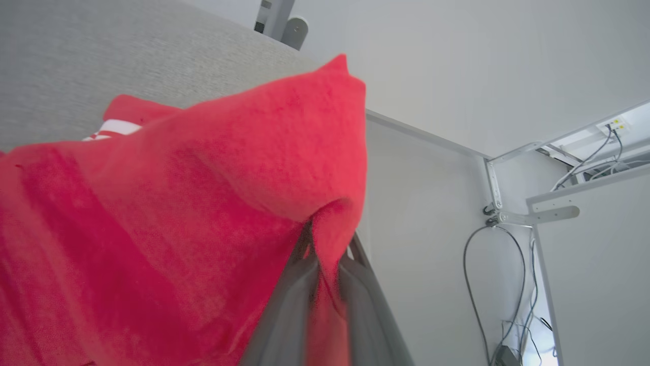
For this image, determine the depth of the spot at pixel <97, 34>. 20.2 centimetres.
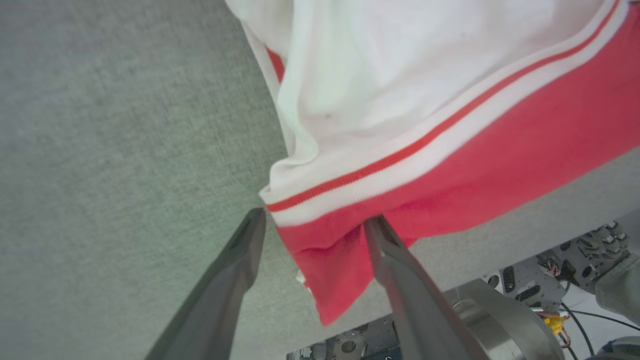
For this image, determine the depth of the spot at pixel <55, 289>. 10.8 centimetres.
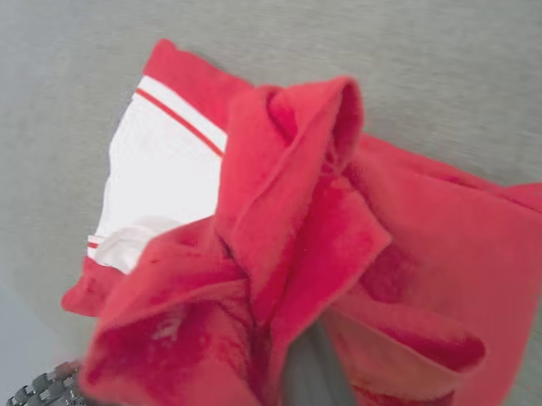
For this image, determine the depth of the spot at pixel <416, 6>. 19.1 centimetres.
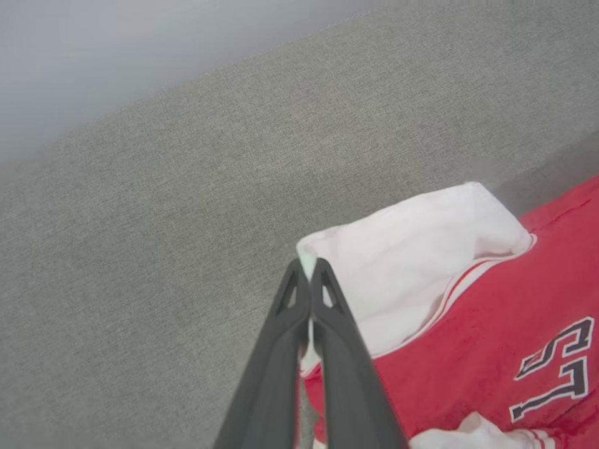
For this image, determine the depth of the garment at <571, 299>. 21.1 centimetres.
